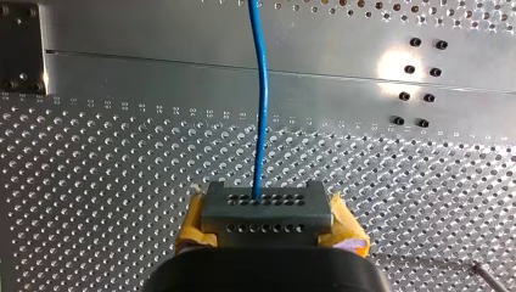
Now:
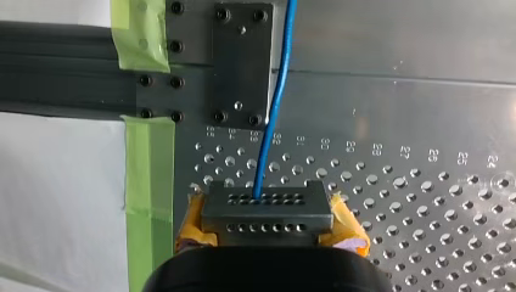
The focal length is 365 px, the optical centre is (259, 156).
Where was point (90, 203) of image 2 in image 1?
out of view
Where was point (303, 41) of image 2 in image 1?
[65, 31]
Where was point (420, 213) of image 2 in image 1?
[157, 145]
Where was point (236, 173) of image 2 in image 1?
[30, 125]
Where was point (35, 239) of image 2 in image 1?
out of view
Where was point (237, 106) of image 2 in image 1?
[22, 76]
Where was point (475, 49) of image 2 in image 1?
[172, 41]
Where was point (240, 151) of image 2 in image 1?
[31, 109]
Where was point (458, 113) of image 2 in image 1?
[169, 81]
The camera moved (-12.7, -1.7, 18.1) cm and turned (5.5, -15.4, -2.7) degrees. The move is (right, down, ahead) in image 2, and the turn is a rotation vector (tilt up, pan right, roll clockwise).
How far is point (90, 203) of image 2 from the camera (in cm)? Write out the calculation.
In image 1: out of view, so can't triangulate
Depth ~ 37.2 cm
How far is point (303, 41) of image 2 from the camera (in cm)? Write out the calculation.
In image 1: (65, 31)
Lens distortion: small
Without the rotation = (65, 31) rotated by (-5.5, 15.4, 2.7) degrees = (185, 73)
Shift in x = 185 - 303 = -118 px
Pixels from centre = 185 - 259 = -74 px
Depth = (focal length * move right - pixels from centre * move ahead) / shift = (365 * (-12.7) - (-74) * 18.1) / (-118) = (-4635.5 - (-1339.4)) / (-118) = -3296.1 / (-118) = 27.9 cm
